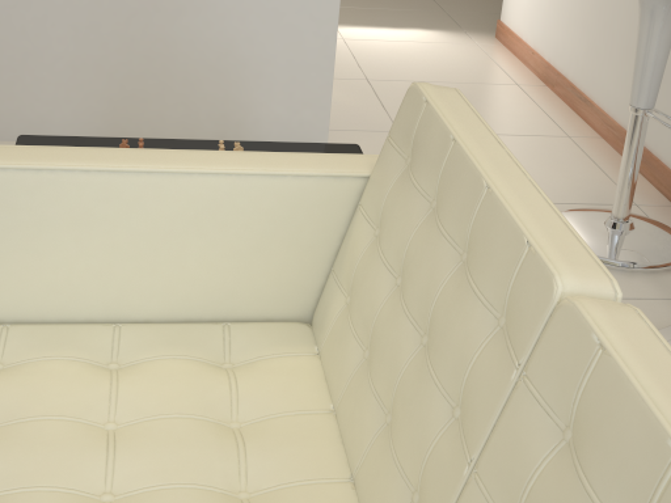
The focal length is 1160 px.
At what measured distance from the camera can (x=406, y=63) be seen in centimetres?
550

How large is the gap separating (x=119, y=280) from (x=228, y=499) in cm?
54

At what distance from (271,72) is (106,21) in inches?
24.2

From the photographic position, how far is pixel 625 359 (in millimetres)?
1147

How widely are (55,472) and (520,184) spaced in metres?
0.78

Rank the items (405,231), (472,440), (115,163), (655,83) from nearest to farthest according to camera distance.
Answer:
(472,440), (405,231), (115,163), (655,83)

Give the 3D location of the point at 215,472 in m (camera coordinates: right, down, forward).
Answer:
(-0.18, 0.33, 1.73)

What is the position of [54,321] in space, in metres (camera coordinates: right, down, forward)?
(-0.51, 0.13, 2.08)

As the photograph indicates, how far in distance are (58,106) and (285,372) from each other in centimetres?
241

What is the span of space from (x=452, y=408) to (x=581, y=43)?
3.75 meters

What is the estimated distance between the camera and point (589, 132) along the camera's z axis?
4.76 metres

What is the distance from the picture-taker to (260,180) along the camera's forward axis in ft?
6.65

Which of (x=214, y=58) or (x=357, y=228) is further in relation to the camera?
(x=214, y=58)

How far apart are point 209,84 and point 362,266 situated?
2.34 meters

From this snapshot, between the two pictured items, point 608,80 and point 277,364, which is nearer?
point 277,364

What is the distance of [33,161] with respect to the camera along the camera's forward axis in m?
1.96

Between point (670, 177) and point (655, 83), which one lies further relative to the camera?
point (670, 177)

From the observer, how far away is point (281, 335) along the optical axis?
2.09 metres

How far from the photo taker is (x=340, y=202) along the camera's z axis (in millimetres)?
2066

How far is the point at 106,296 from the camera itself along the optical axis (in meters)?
2.07

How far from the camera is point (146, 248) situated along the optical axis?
2.05 meters

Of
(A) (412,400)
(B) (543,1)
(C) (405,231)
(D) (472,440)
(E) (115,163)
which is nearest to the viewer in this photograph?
(D) (472,440)

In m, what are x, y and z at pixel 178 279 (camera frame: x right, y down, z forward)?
(-0.28, 0.05, 2.08)
